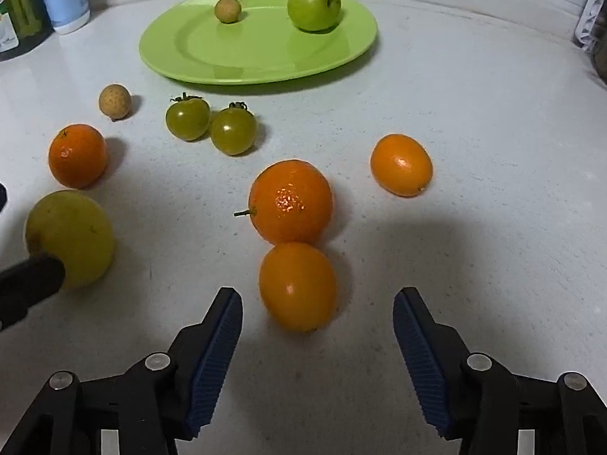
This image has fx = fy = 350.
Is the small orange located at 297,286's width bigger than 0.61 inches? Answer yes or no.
yes
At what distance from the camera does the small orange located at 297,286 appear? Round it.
0.13 meters
